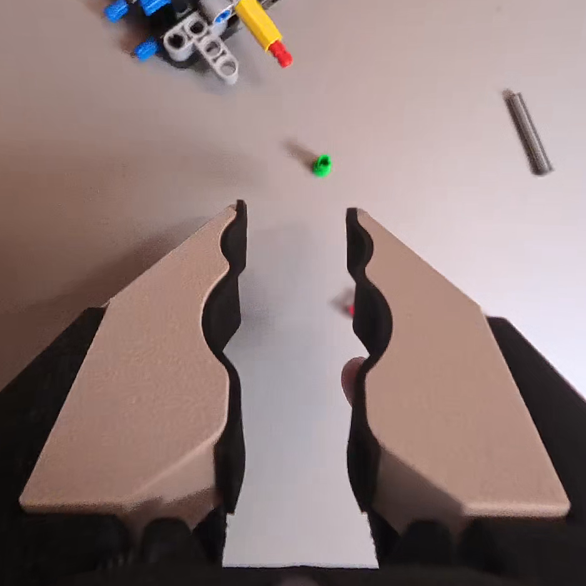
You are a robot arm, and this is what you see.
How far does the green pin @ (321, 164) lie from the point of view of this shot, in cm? 17.3 centimeters
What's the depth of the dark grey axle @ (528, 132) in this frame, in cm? 17.9 centimeters
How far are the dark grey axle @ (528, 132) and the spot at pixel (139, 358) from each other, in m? 0.162 meters
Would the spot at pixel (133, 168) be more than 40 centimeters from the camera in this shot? no
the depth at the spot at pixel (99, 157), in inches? 6.8 inches
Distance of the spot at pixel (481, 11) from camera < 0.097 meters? no
